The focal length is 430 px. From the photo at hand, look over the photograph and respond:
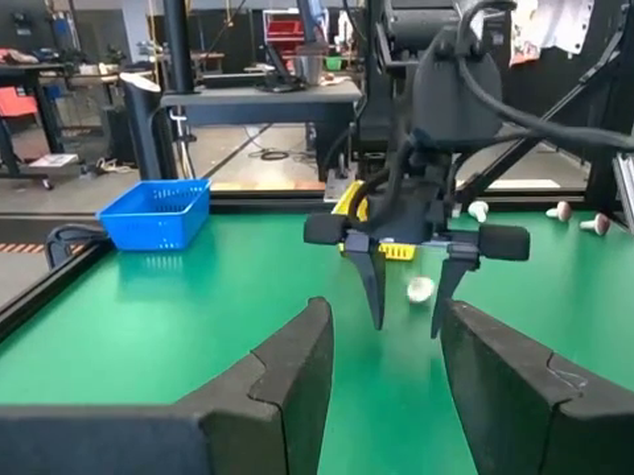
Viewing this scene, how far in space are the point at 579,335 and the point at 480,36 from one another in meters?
0.284

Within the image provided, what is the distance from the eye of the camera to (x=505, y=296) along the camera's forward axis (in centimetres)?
44.5

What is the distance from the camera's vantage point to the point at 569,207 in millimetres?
617

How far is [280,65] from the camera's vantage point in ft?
3.522

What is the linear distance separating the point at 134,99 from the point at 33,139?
3.027 m

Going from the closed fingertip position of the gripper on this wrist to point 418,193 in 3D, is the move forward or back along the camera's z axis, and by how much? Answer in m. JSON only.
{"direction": "forward", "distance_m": 0.192}

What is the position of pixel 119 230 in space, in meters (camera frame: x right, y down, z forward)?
(-0.248, -0.009, 0.560)

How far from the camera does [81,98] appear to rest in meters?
3.964

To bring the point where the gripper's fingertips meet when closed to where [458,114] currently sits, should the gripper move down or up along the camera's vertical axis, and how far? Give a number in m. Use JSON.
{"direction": "up", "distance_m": 0.099}

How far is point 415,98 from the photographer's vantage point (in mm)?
271

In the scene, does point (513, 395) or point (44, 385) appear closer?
point (513, 395)

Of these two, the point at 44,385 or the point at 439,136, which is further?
the point at 44,385

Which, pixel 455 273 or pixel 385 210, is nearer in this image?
pixel 385 210

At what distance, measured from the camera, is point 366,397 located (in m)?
0.326

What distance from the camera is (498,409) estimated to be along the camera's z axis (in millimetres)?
72

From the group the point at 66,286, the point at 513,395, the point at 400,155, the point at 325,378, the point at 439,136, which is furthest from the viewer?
the point at 66,286

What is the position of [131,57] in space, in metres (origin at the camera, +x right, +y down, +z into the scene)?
(-1.887, -1.843, 4.522)

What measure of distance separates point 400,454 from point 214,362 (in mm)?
176

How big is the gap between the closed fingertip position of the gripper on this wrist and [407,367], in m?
0.267

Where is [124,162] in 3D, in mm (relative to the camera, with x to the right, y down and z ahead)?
(-1636, -638, 3792)

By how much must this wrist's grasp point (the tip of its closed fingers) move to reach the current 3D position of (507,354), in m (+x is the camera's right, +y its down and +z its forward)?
(0.015, 0.000, -0.036)

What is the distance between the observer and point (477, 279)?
1.572 feet

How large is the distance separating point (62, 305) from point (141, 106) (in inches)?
50.37

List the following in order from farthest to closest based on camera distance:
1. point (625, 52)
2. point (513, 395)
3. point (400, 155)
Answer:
point (625, 52) > point (400, 155) > point (513, 395)

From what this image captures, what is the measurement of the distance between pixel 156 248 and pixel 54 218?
112.79 inches

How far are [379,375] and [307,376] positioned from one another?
0.961 feet

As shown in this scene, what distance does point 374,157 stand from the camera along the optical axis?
0.657m
